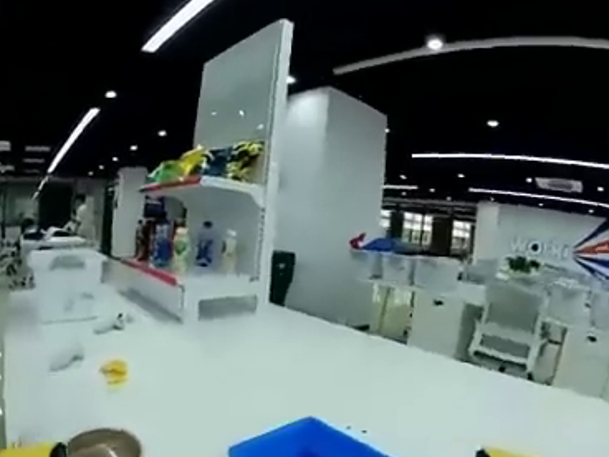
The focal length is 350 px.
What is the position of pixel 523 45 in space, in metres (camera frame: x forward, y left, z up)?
(2.058, -1.719, 1.497)

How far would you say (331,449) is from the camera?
46.5cm

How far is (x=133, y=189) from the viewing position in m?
6.876

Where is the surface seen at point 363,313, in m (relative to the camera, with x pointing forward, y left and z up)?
(3.674, -0.647, -0.908)

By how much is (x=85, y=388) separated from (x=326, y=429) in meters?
0.547

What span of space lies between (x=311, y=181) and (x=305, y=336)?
7.247 ft

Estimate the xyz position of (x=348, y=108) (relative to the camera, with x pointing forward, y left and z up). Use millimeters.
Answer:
(3471, -466, 1253)

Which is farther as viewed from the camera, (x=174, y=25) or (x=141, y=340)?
(x=174, y=25)

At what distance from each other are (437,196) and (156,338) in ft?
21.020

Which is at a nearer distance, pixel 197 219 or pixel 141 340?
pixel 141 340

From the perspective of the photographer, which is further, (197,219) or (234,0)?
(234,0)

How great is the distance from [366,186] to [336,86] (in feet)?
3.655

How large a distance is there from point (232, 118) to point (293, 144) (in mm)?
1815

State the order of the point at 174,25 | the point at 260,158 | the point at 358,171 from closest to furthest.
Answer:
the point at 260,158 → the point at 174,25 → the point at 358,171

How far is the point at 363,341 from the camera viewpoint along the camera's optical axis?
117.5 cm

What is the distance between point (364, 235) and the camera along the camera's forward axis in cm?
318.0

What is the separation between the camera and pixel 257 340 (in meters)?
1.110

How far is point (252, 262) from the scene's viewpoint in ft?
4.732

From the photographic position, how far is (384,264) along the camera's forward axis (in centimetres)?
285.5

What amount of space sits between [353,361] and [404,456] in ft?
1.537

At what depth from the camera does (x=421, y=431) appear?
596 millimetres

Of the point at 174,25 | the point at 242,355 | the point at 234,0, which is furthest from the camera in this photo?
the point at 234,0

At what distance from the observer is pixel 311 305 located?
3.157 metres
